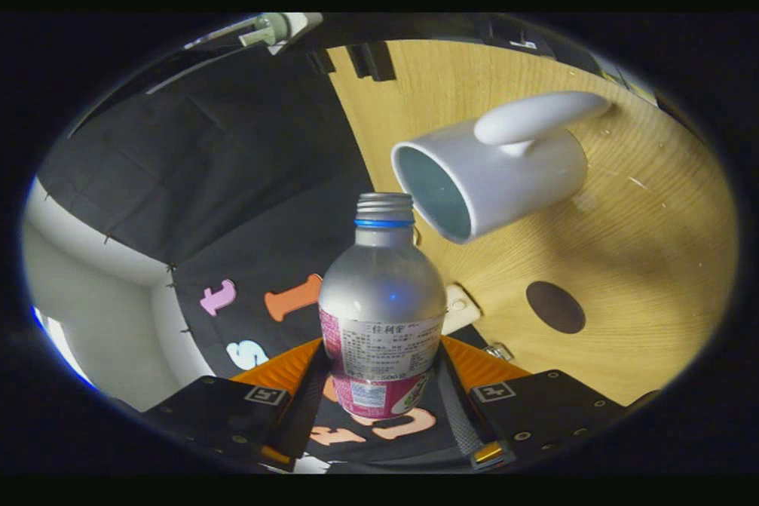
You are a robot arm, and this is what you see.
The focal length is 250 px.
Looking at the silver bottle, how wide is it? Tell me briefly.

Around 59 mm across.

Please tell me the depth of the dark round coaster as seen from the camera. Answer in a sentence.

The depth is 209 mm.

Report the depth value at the silver bottle. Answer in a sentence.

It's 98 mm away.

